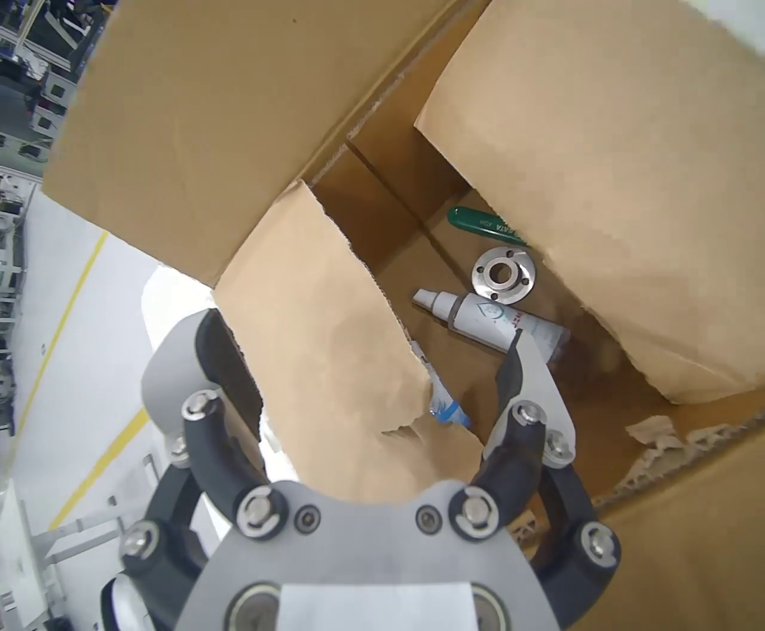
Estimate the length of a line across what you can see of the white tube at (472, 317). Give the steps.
Real size ≈ 14.3 cm
Edge pixels: (413, 295), (561, 350)
Size in the image = √((561 − 413)² + (350 − 295)²) = 158 px
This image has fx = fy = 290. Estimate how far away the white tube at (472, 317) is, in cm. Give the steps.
Depth = focal length × real size ÷ size in the image = 290 × 14.3 ÷ 158 = 26.2 cm
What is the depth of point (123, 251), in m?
1.836
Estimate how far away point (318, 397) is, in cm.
16.9
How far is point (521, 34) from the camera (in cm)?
13.0
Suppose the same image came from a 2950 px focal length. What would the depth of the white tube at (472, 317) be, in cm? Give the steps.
Depth = focal length × real size ÷ size in the image = 2950 × 14.3 ÷ 158 = 267.0 cm
